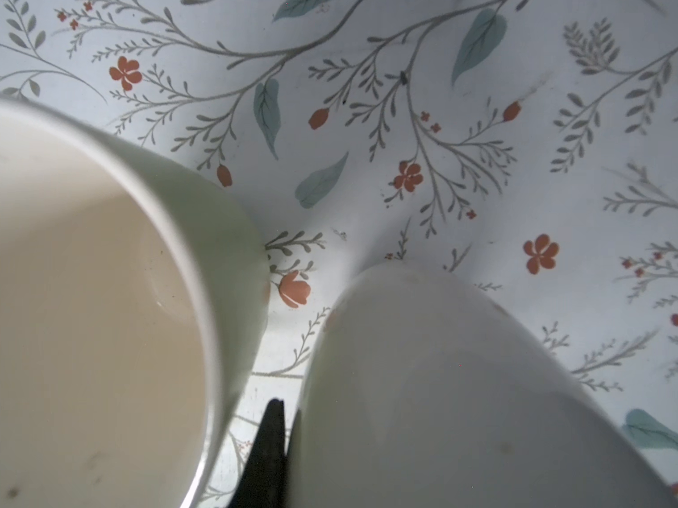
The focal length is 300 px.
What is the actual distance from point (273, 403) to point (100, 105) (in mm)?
152

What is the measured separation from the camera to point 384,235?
14.8cm

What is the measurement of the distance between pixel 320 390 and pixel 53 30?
7.66 inches

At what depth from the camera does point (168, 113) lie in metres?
0.134

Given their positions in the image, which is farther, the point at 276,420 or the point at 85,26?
the point at 85,26

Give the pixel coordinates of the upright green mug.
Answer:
(25,286)

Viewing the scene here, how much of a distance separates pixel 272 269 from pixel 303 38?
4.04 inches

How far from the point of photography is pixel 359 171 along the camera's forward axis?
0.144 m

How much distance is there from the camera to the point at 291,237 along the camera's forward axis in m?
0.145

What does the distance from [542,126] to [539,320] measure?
0.278 ft

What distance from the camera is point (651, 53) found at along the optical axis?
0.485 feet

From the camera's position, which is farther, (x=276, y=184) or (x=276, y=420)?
(x=276, y=184)

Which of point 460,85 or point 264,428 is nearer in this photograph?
point 264,428

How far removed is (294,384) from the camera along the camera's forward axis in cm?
15.3

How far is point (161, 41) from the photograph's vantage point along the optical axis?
130 mm

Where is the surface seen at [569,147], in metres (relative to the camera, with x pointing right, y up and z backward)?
(0.103, 0.045, -0.150)

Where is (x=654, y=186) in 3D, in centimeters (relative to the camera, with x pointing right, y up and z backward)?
(14.0, 2.9, -15.5)

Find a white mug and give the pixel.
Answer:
[466, 402]

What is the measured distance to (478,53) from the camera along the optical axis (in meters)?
0.142
